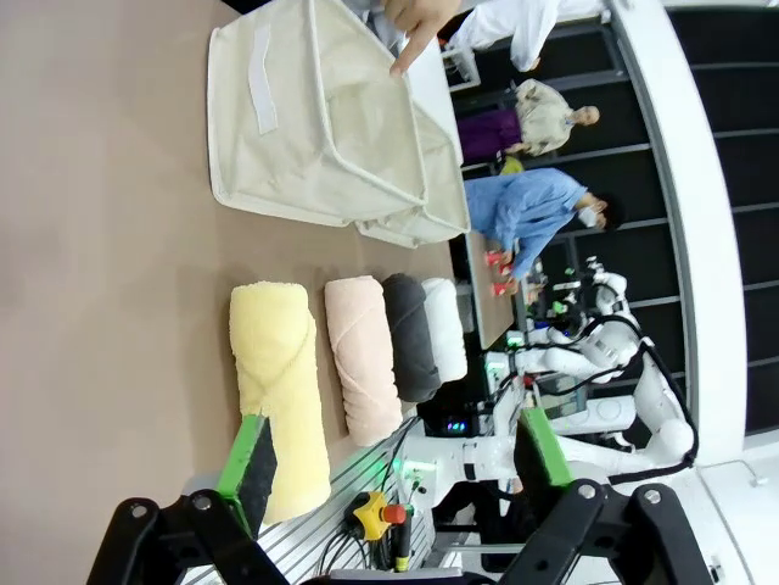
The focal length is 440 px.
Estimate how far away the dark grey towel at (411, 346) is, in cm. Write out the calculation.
Physical size ≈ 20.7 cm
Edges: (399, 275), (421, 401)
Size in pixels = √((421 − 399)² + (401 − 275)²) = 128 px
Depth = focal length × physical size / size in pixels = 440 × 20.7 / 128 = 71.2 cm
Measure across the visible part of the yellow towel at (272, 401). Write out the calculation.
Physical size ≈ 7.4 cm
Edges: (240, 405), (319, 397)
Size in pixels = √((319 − 240)² + (405 − 397)²) = 79 px
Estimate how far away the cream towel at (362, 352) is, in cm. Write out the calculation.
Physical size ≈ 20.6 cm
Edges: (349, 279), (378, 440)
Size in pixels = √((378 − 349)² + (440 − 279)²) = 164 px
Depth = focal length × physical size / size in pixels = 440 × 20.6 / 164 = 55.3 cm
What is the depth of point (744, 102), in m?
3.010
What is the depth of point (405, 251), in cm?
88.7
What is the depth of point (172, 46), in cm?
35.4
